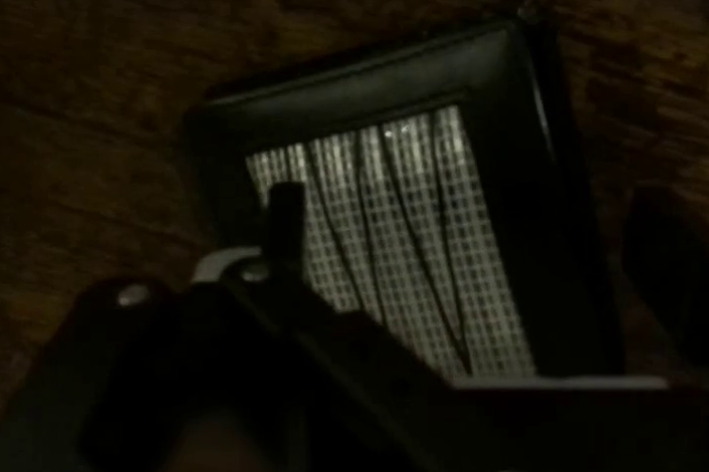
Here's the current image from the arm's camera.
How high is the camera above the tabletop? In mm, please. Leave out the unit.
189
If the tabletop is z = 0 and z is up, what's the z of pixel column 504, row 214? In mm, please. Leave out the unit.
30
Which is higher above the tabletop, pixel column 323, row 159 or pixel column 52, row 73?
pixel column 323, row 159
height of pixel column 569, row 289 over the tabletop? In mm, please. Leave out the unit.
30
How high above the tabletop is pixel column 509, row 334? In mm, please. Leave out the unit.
31
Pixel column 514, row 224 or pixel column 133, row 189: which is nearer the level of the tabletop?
pixel column 133, row 189
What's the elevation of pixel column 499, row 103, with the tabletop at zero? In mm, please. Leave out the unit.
28
